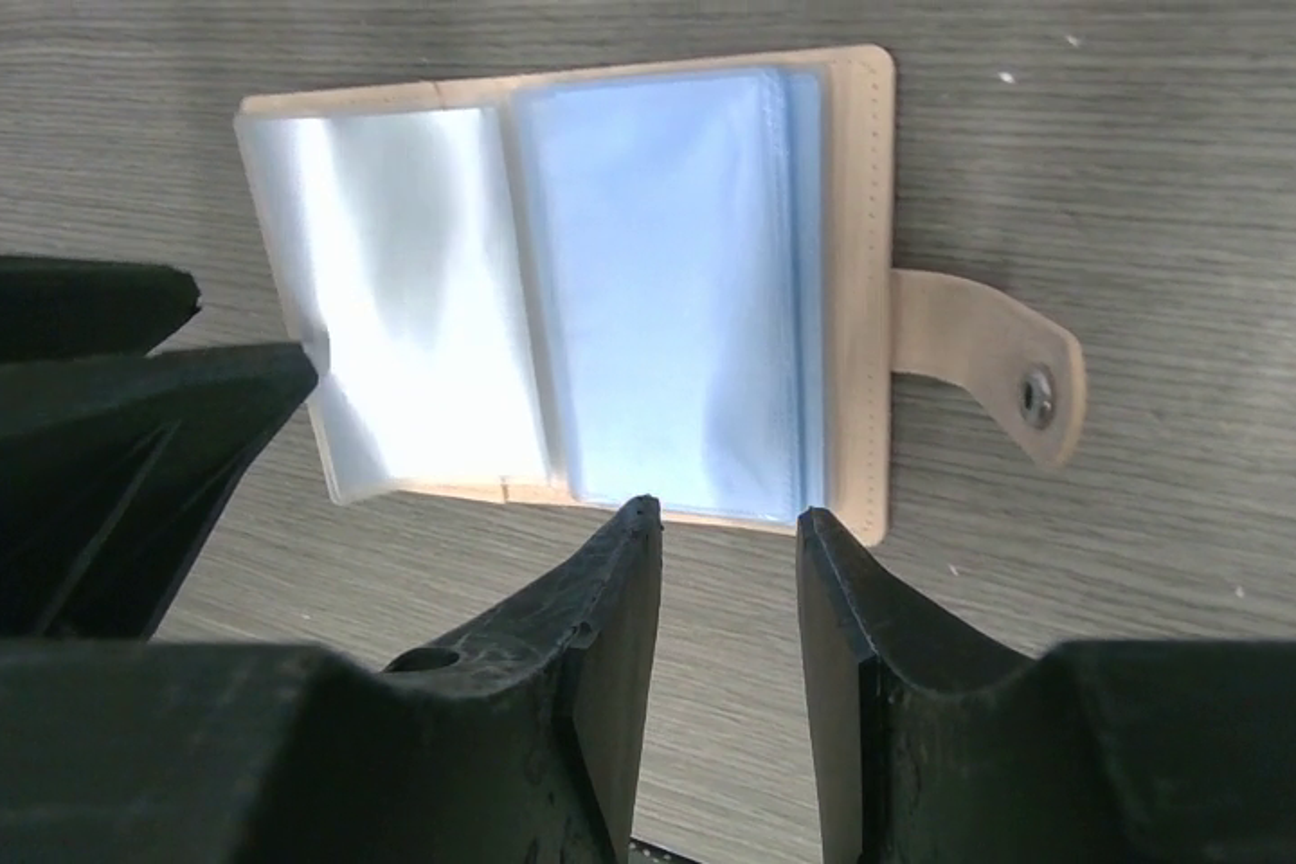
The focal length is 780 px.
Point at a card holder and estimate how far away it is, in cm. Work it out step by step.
Pixel: (859, 306)
Edges: (645, 65), (683, 520)
Span in the image = √((683 − 645)² + (520 − 65)²) = 457 px
Physical span ≈ 10.3 cm
Depth = focal length × physical span ÷ span in the image = 780 × 10.3 ÷ 457 = 17.6 cm
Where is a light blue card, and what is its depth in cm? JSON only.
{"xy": [677, 288], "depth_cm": 17.1}
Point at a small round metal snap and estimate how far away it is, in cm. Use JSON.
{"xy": [1041, 396], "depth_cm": 12.4}
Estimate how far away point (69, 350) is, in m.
0.170
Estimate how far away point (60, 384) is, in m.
0.131
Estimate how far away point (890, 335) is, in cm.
16.4
